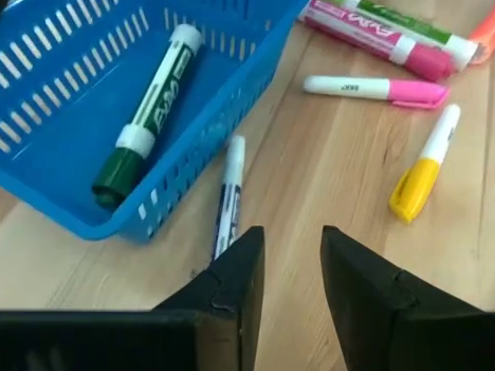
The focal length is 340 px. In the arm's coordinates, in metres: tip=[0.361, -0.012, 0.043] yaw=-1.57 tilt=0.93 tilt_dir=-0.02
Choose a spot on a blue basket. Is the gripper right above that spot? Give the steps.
Blue basket: pixel (30, 107)
Spot straight below the gripper: (284, 290)
Offset right in the picture ≈ -0.133 m
Offset up in the picture ≈ 0.088 m
Picture right, in the arm's axes = (cos(yaw), sin(yaw)) = (cos(-1.57), sin(-1.57)) = (0.001, -1.000)
Picture up, in the arm's axes = (-sin(yaw), cos(yaw)) = (1.000, 0.001)
Move = offset right × picture right + offset up × picture up = -0.133 × (0.001, -1.000) + 0.088 × (1.000, 0.001) = (0.088, 0.133) m
New position = tip + move = (0.361, -0.012) + (0.088, 0.133) = (0.449, 0.121) m
Length of the move = √(0.088² + 0.133²) = 0.159 m
Lined up (within 0.02 m)? 0.159 ≥ 0.02, so no
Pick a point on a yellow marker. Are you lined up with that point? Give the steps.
Yellow marker: pixel (417, 181)
Spot straight below the gripper: (284, 290)
Offset right in the picture ≈ 0.068 m
Offset up in the picture ≈ 0.052 m
Picture right, in the arm's axes = (cos(yaw), sin(yaw)) = (cos(-1.57), sin(-1.57)) = (0.001, -1.000)
Picture up, in the arm's axes = (-sin(yaw), cos(yaw)) = (1.000, 0.001)
Move = offset right × picture right + offset up × picture up = 0.068 × (0.001, -1.000) + 0.052 × (1.000, 0.001) = (0.052, -0.068) m
New position = tip + move = (0.361, -0.012) + (0.052, -0.068) = (0.413, -0.080) m
Length of the move = √(0.052² + (-0.068)²) = 0.086 m
Lined up (within 0.02 m)? 0.086 ≥ 0.02, so no
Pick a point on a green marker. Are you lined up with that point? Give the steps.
Green marker: pixel (121, 173)
Spot straight below the gripper: (284, 290)
Offset right in the picture ≈ -0.076 m
Offset up in the picture ≈ 0.047 m
Picture right, in the arm's axes = (cos(yaw), sin(yaw)) = (cos(-1.57), sin(-1.57)) = (0.001, -1.000)
Picture up, in the arm's axes = (-sin(yaw), cos(yaw)) = (1.000, 0.001)
Move = offset right × picture right + offset up × picture up = -0.076 × (0.001, -1.000) + 0.047 × (1.000, 0.001) = (0.047, 0.076) m
New position = tip + move = (0.361, -0.012) + (0.047, 0.076) = (0.408, 0.064) m
Length of the move = √(0.047² + 0.076²) = 0.089 m
Lined up (within 0.02 m)? 0.089 ≥ 0.02, so no
